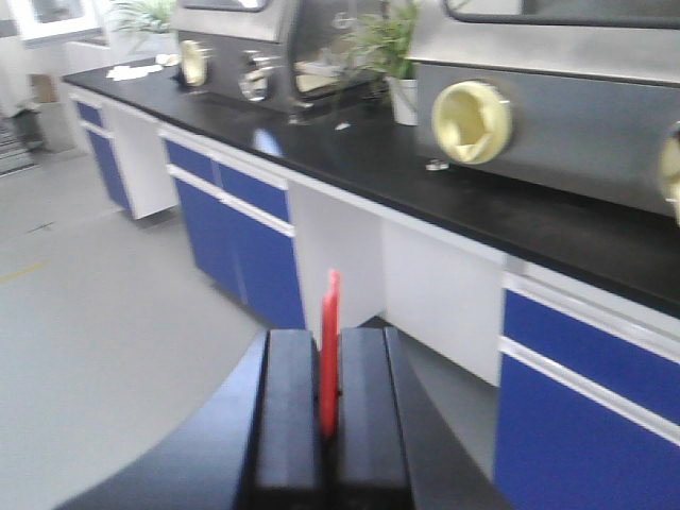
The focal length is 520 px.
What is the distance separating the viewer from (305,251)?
1.45 m

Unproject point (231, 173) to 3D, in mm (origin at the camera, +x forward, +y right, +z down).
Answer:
(1558, -288, -171)

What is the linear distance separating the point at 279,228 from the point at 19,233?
77.98 inches

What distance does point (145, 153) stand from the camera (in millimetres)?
2499

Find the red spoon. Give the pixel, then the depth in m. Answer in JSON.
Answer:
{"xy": [332, 306], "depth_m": 0.112}

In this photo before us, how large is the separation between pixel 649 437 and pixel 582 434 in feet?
0.38

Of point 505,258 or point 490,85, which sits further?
point 490,85

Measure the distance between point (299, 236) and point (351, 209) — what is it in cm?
18.9

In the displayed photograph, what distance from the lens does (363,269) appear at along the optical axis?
64.24 inches

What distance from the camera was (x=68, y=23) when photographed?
2535 millimetres

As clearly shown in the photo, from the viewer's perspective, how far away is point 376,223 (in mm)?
1603

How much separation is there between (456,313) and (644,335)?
82.6 cm

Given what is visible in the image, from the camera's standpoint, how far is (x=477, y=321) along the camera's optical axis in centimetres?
149.6

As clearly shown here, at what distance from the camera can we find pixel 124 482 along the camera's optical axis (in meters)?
0.07

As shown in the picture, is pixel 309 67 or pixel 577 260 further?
pixel 309 67

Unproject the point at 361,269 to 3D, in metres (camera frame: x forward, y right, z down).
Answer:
(1.628, 0.105, 0.119)

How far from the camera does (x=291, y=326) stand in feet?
5.43

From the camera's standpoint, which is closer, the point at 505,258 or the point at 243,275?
the point at 505,258
